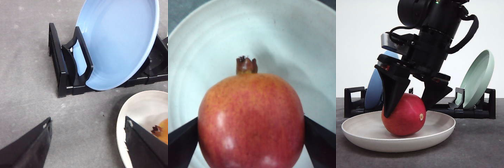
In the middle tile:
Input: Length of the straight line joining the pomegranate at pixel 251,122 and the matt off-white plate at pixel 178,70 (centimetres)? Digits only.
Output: 11.0
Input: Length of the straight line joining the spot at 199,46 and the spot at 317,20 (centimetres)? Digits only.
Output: 11.2
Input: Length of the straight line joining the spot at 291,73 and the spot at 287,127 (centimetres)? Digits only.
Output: 7.3
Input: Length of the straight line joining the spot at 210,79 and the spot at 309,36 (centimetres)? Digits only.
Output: 10.3
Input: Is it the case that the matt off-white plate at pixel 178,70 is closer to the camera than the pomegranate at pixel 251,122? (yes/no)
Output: No
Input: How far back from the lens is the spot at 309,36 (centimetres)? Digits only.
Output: 14.7
